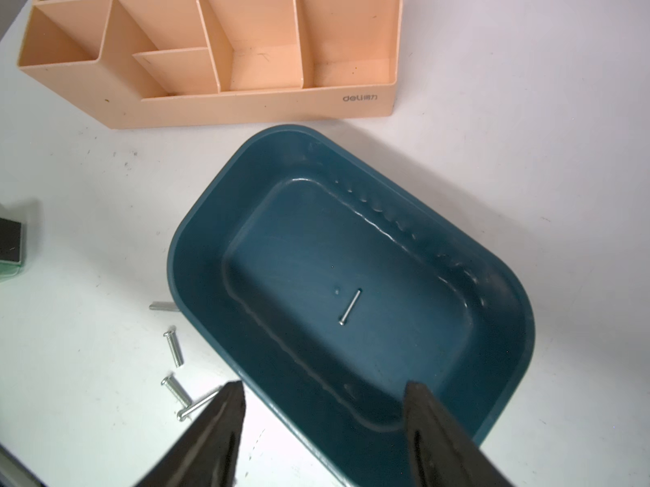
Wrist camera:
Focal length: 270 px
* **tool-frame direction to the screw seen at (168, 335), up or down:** down
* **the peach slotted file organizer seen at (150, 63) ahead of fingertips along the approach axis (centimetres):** 24
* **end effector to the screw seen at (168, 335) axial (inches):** 5
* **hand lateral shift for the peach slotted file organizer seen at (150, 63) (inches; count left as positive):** 6
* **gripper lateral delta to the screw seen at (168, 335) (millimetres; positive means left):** 147
